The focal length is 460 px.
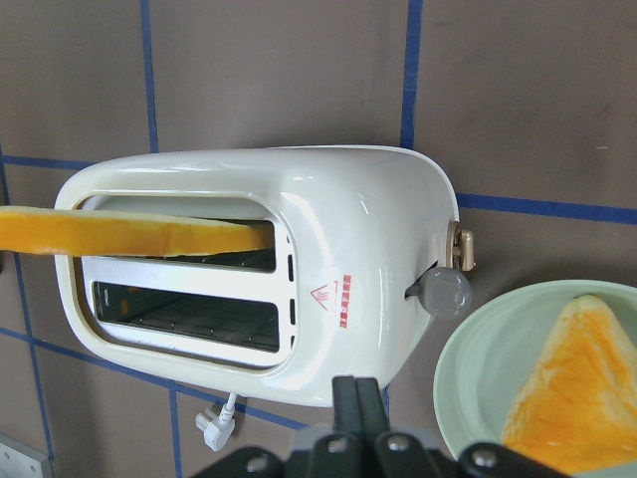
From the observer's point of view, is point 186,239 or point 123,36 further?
point 123,36

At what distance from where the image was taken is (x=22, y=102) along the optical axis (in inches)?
19.94

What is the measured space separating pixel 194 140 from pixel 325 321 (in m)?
0.27

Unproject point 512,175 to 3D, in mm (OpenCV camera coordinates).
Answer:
(132, -44, 320)

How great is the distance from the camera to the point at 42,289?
577 millimetres

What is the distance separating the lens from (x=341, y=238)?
0.20 m

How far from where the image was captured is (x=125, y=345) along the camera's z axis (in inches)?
11.07

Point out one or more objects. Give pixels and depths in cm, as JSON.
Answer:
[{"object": "round grey knob", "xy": [445, 293], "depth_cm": 20.9}]

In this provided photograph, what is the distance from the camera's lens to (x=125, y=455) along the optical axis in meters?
0.59

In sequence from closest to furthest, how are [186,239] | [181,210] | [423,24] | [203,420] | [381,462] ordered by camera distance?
1. [381,462]
2. [186,239]
3. [181,210]
4. [423,24]
5. [203,420]

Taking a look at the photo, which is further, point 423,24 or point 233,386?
point 423,24

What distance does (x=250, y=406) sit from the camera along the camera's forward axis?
478 millimetres

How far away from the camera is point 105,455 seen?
608mm

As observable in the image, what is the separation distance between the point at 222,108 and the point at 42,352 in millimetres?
439

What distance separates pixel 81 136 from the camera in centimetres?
48.1

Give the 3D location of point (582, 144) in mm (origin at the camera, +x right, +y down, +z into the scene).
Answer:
(169, -61, 298)

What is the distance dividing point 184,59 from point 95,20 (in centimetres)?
11.0

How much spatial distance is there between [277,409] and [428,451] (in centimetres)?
37.9
